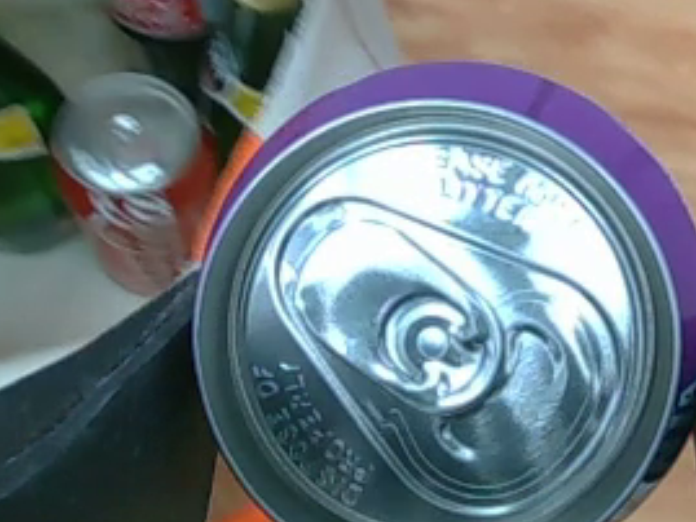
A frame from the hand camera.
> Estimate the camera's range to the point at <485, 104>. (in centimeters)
11.4cm
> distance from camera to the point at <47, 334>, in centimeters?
50.2cm
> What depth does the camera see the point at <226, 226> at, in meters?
0.120m
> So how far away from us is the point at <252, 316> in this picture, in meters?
0.121m
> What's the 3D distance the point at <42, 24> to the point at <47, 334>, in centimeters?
14.4cm
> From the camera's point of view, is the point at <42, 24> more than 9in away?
yes
